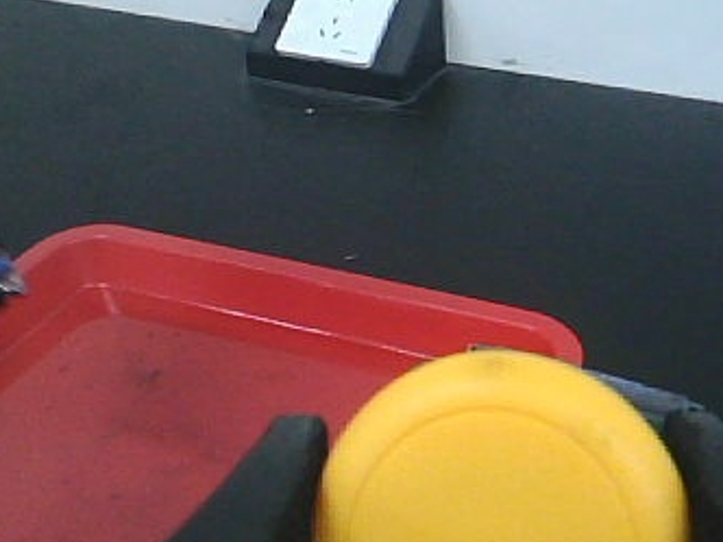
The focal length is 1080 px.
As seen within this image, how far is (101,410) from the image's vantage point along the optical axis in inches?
22.67

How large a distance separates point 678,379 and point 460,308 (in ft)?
0.405

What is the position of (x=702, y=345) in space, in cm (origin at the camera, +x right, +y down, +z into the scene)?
(19.0, 4.2, 58.8)

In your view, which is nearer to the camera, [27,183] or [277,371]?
[277,371]

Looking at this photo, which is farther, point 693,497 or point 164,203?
point 164,203

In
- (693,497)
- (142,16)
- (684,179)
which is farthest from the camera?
(142,16)

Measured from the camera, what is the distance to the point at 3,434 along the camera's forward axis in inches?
22.34

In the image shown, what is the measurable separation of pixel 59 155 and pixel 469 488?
0.763 meters

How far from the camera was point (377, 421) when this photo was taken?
10.8 cm

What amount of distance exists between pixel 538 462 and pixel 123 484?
0.454 meters

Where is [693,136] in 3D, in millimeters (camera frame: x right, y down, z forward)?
(251, -102, 791)

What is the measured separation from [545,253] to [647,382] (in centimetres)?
13.3

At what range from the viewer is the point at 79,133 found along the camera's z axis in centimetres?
85.1

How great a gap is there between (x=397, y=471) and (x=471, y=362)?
0.013m

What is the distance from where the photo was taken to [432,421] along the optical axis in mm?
105

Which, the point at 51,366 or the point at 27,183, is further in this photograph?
the point at 27,183

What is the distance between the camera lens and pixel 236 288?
631mm

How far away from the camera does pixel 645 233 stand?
0.684 meters

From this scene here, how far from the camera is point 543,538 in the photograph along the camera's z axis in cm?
10.1

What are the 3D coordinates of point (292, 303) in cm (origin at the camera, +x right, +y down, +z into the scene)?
(-3.8, 1.8, 61.8)

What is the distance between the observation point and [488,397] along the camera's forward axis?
0.341 ft

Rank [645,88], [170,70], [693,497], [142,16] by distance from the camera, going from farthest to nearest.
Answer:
[142,16] > [170,70] > [645,88] > [693,497]

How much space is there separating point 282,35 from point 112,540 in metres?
0.509
